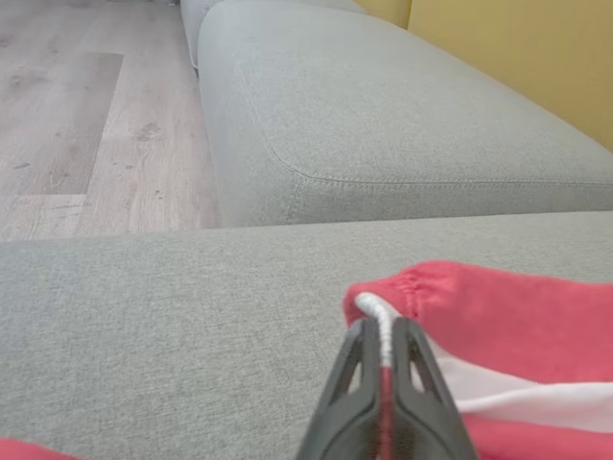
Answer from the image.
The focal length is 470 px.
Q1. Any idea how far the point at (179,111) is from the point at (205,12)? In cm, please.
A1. 29.9 centimeters

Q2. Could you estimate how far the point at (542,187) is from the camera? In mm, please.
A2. 577 millimeters

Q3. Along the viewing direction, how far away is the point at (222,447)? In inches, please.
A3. 6.8 inches

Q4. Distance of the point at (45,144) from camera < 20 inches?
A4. nope

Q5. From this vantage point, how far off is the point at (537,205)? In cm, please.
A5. 57.7 centimeters

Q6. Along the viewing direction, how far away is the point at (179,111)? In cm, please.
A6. 158.5 centimeters

